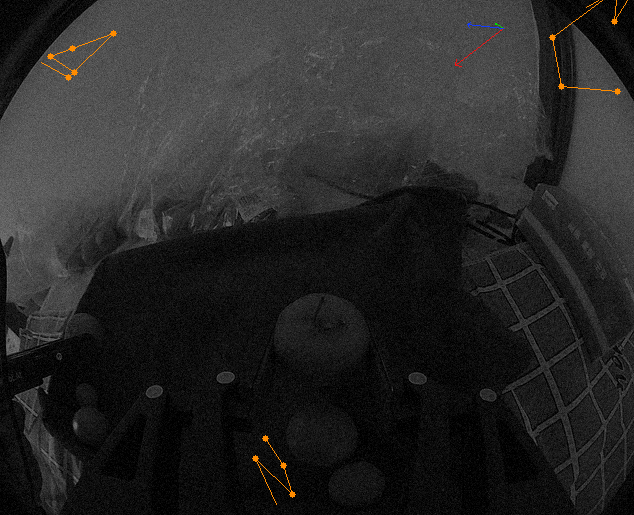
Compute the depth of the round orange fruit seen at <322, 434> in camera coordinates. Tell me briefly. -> 0.089 m or so.
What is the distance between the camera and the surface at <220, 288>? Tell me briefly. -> Somewhere near 0.189 m.
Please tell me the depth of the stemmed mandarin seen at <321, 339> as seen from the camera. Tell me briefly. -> About 0.096 m.
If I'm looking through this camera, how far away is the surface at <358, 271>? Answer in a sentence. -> The camera is 0.183 m from the surface at <358, 271>.
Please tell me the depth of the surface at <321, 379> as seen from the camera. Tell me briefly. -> Close to 0.096 m.
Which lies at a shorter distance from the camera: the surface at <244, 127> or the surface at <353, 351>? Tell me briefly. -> the surface at <353, 351>
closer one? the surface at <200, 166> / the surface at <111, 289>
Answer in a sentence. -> The surface at <111, 289> is closer.
